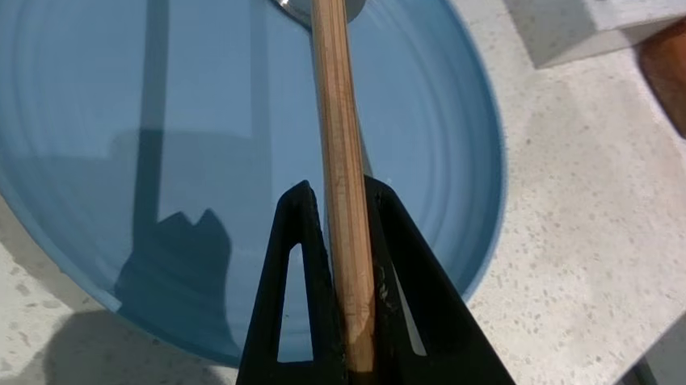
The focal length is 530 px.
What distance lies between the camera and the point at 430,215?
0.219 m

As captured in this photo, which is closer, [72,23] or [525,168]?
[72,23]

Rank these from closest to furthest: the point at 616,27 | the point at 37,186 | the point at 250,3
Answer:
the point at 37,186
the point at 250,3
the point at 616,27

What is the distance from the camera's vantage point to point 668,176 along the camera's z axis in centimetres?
35.9

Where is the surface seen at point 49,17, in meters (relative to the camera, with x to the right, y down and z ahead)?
(-0.094, -0.056, 0.164)

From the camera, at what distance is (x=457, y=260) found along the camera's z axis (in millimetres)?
209

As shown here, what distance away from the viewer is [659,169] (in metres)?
0.356

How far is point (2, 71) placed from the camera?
146 mm

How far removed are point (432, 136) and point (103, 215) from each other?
0.143 meters

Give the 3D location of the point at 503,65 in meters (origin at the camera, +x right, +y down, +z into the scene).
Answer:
(0.087, -0.069, 0.300)

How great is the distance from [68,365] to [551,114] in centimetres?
27.4

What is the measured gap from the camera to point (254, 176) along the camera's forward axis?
188 millimetres

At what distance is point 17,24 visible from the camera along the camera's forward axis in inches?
6.09

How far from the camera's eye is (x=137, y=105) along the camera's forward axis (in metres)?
0.173

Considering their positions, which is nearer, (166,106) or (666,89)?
(166,106)

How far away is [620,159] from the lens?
13.16 inches

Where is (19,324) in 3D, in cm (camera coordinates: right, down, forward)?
(-9.4, 3.8, 14.3)

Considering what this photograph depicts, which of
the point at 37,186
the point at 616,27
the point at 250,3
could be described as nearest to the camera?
the point at 37,186

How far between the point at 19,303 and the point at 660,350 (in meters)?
0.352

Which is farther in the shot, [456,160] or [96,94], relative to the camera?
[456,160]

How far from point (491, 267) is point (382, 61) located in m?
0.106

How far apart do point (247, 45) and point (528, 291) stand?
0.169 meters

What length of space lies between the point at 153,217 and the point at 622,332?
0.801 feet
